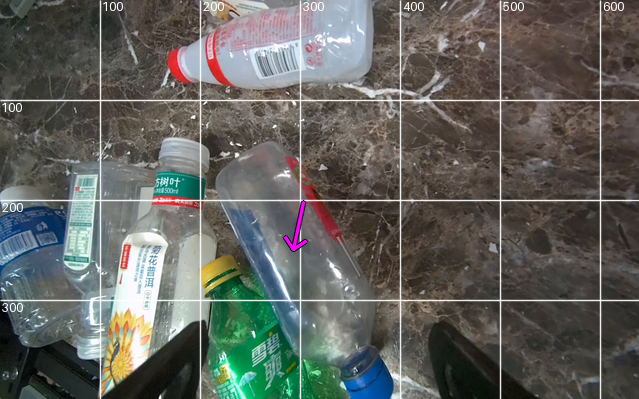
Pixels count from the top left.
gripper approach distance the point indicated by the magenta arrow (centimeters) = 5
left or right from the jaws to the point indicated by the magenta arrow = left
